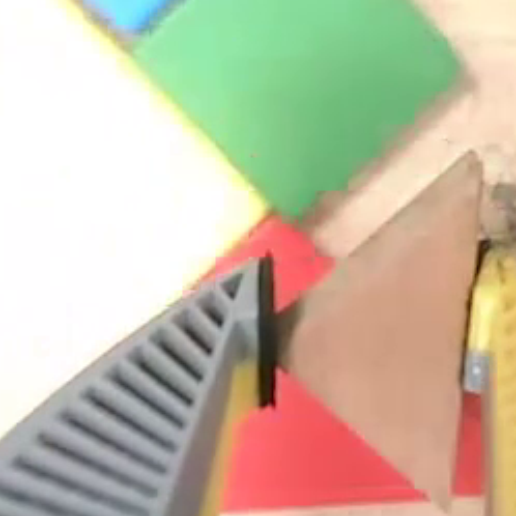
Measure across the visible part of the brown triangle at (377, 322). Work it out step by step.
True size ≈ 2.2 cm
Edges: (288, 312), (463, 332)
Apparent size = √((463 - 288)² + (332 - 312)²) = 176 px
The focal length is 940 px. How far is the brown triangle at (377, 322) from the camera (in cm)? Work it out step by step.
Distance from the camera = focal length × true size / apparent size = 940 × 2.2 / 176 = 11.8 cm
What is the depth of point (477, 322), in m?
0.116
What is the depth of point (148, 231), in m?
0.140
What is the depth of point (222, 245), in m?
0.141
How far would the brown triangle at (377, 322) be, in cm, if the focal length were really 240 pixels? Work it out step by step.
Distance from the camera = focal length × true size / apparent size = 240 × 2.2 / 176 = 3.0 cm
